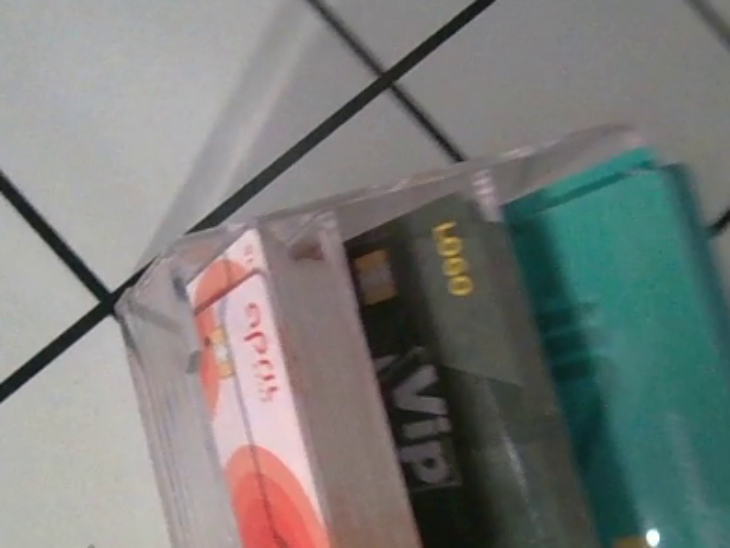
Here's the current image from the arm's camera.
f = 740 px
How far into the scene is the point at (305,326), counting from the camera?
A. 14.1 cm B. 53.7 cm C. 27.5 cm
A
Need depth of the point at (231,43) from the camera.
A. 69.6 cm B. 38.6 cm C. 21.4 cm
C
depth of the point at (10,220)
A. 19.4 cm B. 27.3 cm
A
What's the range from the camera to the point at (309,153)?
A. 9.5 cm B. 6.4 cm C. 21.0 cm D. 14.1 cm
C
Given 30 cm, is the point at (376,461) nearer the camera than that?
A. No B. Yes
B
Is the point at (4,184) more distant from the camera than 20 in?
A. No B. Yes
A
